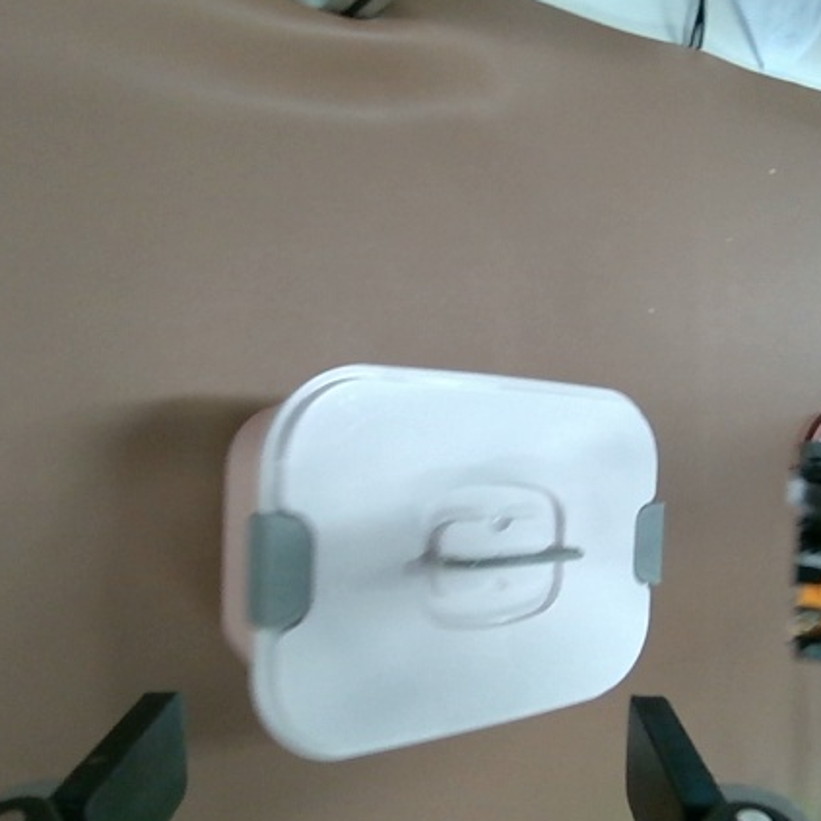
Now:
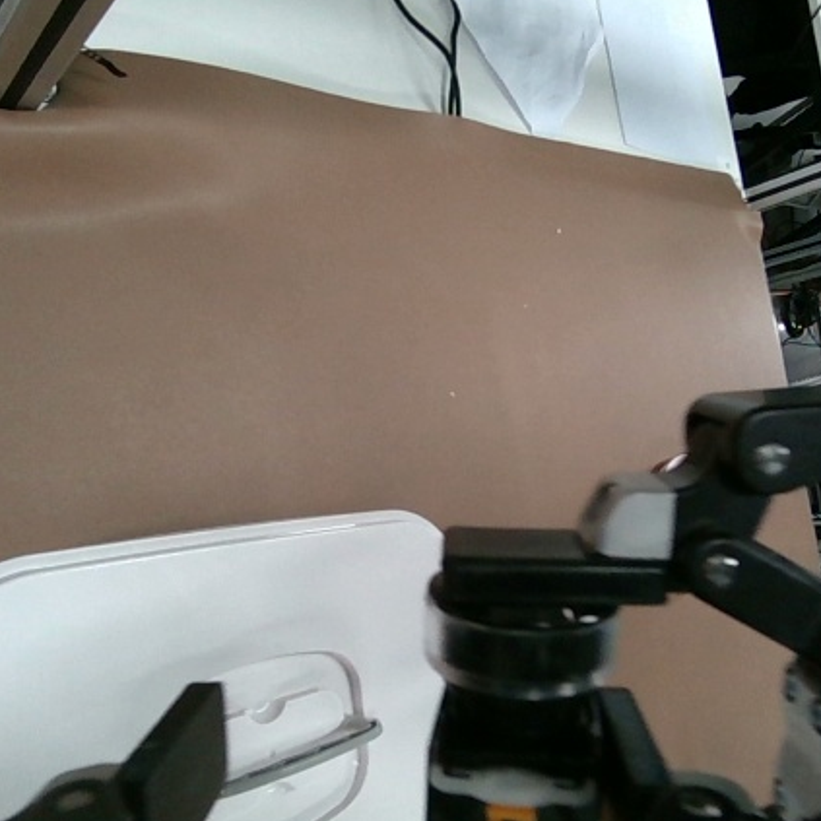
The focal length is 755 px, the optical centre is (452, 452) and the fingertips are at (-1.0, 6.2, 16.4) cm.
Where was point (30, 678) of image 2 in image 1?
[355, 453]
